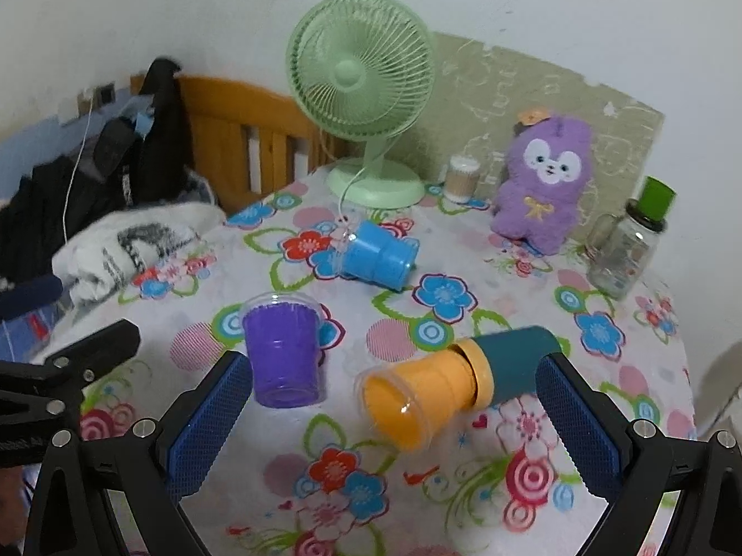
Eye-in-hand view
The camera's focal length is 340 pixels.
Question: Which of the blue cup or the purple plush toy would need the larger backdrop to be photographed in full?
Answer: the purple plush toy

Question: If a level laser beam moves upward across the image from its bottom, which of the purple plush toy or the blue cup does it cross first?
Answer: the blue cup

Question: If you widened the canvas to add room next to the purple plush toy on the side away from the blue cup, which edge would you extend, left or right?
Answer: right

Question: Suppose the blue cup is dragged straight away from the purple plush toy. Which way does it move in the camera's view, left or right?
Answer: left

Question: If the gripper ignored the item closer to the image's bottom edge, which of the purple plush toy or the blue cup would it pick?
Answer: the purple plush toy

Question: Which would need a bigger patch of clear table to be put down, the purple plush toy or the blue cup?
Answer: the purple plush toy

